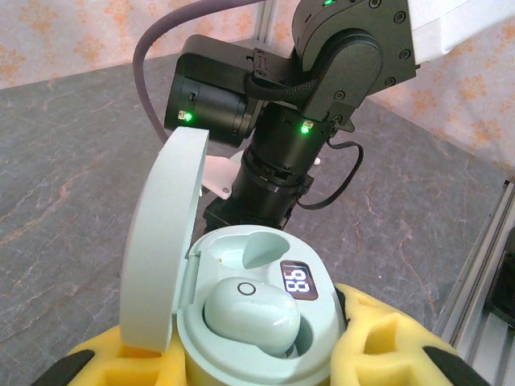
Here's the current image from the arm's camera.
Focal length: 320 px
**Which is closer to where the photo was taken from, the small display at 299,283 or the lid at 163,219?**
lid

